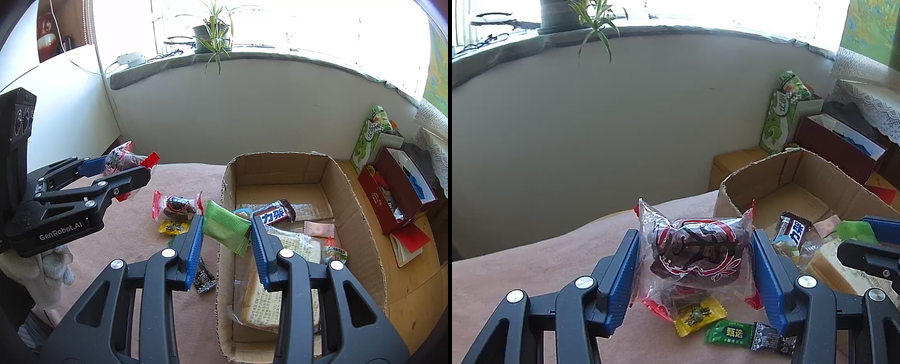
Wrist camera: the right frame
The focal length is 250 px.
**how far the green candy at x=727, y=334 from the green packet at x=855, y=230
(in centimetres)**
About 13.7 cm apart.

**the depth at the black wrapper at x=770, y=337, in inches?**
6.8 in.

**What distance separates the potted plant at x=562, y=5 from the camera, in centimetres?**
Approximately 39.5 cm.

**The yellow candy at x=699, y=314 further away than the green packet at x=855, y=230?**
Yes

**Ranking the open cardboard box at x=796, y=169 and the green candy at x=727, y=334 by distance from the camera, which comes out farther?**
The open cardboard box is further away.

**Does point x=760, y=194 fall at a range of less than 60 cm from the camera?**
Yes

